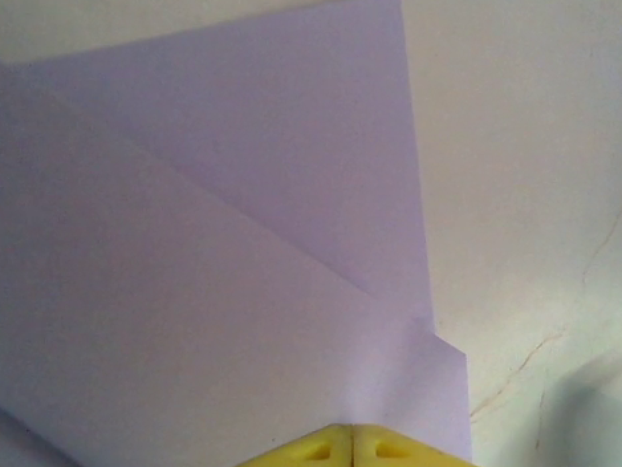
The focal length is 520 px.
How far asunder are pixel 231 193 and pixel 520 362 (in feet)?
0.310

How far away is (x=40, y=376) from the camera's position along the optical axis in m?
0.059

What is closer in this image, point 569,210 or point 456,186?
point 456,186

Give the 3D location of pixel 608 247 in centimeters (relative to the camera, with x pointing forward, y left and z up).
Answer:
(14.6, -8.6, -0.4)

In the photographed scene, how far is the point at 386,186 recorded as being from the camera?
0.085 m

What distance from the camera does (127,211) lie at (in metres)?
0.061

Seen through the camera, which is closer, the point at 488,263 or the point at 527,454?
the point at 488,263

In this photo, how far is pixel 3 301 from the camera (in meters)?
0.055

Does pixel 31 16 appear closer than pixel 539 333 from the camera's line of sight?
Yes

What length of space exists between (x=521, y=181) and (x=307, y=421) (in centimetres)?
6.7

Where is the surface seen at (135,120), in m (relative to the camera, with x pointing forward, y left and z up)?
(0.060, 0.019, 0.012)

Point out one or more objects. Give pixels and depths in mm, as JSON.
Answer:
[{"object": "lavender sheet", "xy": [185, 285], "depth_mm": 67}]

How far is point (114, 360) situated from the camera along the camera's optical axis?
63 millimetres

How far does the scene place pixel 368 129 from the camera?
0.080 metres

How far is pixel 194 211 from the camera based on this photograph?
6.6 cm

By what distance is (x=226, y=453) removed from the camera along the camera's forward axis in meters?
0.076

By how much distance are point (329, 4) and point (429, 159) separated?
3.2 cm

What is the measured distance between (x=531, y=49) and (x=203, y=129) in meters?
0.072
